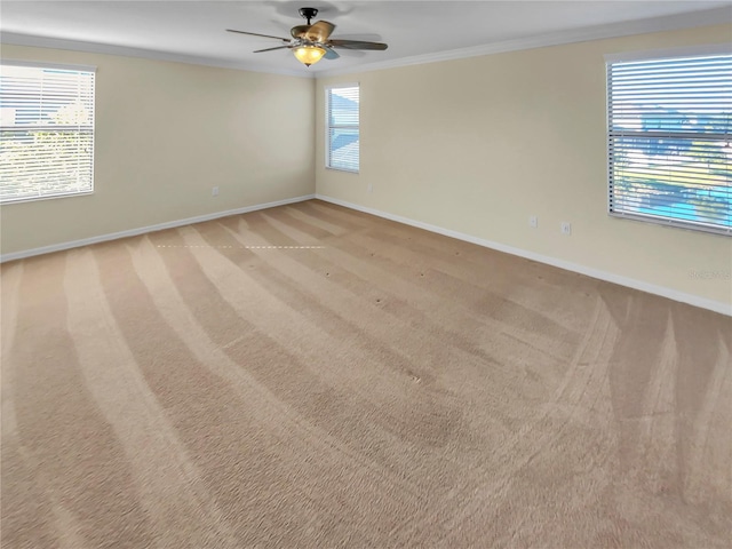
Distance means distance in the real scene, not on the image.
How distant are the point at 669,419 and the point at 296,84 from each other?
6694 mm

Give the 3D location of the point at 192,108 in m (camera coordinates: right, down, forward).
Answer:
(-2.39, -2.30, 5.52)

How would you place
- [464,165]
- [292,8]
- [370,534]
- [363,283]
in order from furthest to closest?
[464,165], [363,283], [292,8], [370,534]

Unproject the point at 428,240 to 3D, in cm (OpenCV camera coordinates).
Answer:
(80, -43, 513)

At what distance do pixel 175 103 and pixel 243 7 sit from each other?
274cm

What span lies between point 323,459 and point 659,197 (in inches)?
139

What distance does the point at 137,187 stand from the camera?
5.20 metres

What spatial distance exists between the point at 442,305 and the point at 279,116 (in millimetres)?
4813

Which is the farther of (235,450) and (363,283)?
(363,283)

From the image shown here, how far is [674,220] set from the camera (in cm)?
341

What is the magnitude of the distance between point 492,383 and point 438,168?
3.56 m

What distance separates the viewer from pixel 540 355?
264 centimetres

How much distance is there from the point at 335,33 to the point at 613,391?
3.82 meters

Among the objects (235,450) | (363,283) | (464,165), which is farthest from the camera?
(464,165)

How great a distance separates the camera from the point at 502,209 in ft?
15.4

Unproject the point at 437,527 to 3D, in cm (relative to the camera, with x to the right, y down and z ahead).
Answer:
(27, 95, 149)

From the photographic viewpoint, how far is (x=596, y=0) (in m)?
2.86

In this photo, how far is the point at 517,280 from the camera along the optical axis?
12.8 ft

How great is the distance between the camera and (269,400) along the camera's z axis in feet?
7.21

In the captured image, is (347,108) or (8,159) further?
(347,108)

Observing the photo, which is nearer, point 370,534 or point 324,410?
point 370,534

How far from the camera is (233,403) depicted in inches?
85.7

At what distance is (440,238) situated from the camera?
5.23 m
